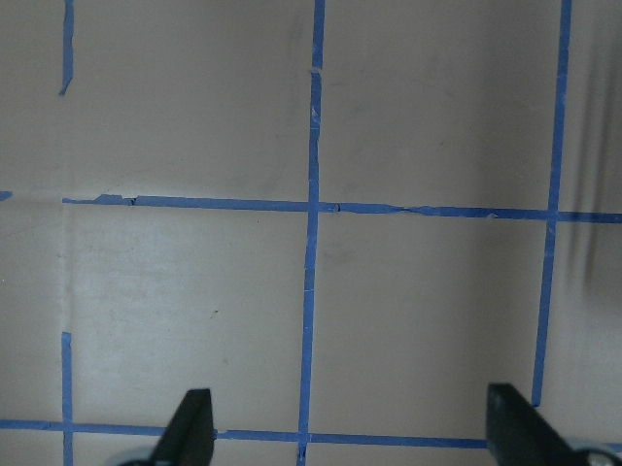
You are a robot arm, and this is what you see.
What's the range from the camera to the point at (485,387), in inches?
18.1 inches

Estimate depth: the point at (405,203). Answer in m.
0.445 metres

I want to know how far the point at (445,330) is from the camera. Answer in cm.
45.6 centimetres

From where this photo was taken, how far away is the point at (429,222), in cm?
44.7 centimetres

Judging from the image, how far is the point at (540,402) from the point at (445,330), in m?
0.125 metres

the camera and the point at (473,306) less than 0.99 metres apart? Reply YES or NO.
YES

